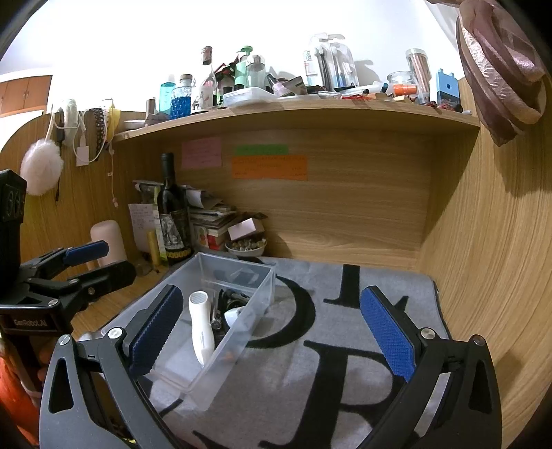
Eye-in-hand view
camera range to the spot at column 224, row 161: 57.0 cm
camera range to the spot at column 291, row 396: 20.3 cm
camera range to the spot at column 250, row 398: 20.0 cm
camera range to the spot at column 193, row 248: 51.0 cm
camera range to the spot at column 326, row 378: 22.5 cm
camera range to the spot at column 352, row 229: 51.9 cm
